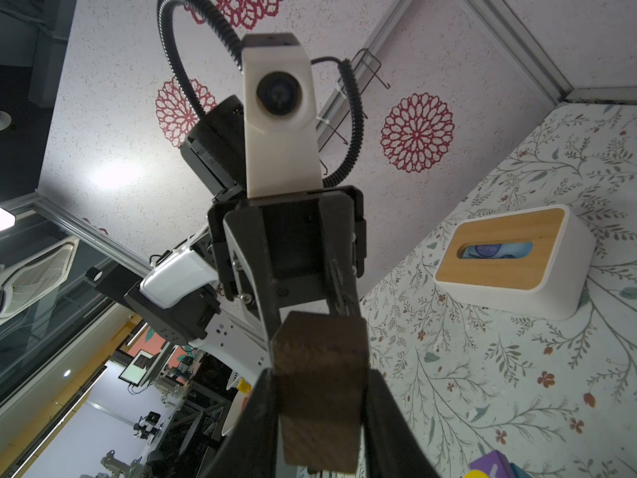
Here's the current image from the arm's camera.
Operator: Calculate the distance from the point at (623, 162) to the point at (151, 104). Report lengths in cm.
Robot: 90.4 cm
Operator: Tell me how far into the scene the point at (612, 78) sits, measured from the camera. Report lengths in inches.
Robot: 17.5 in
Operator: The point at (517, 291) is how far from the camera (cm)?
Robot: 31.9 cm
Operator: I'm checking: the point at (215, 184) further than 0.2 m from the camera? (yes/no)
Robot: yes
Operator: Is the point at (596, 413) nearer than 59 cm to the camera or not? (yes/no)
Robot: yes
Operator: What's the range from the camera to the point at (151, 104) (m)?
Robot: 0.654 m
